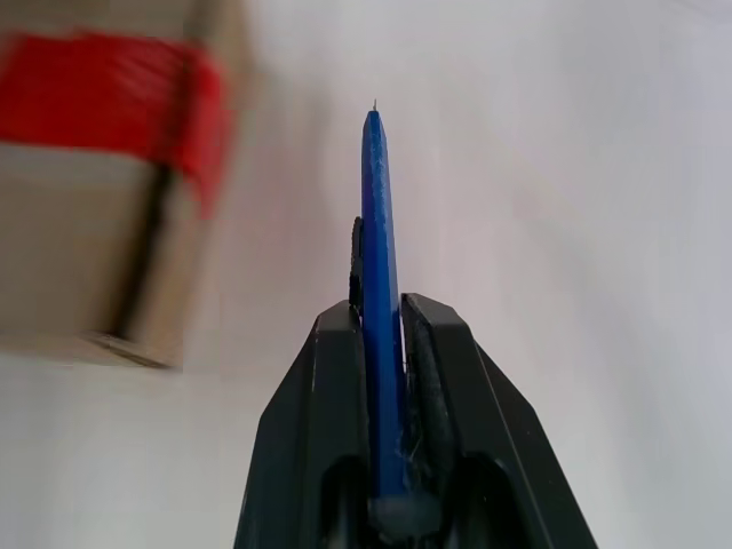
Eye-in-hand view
How far does the camera sit from the spot at column 389, row 397? roughly 6.8 cm
Camera-to-spot at column 415, row 508 range? roughly 6.1 cm
the spot at column 391, row 403 vs the spot at column 95, row 24, which is further away the spot at column 95, row 24
I'm wondering how far the spot at column 389, row 397 is from the spot at column 388, row 415. roughly 0.3 cm
Depth estimate for the spot at column 388, row 415, please. roughly 6.7 cm
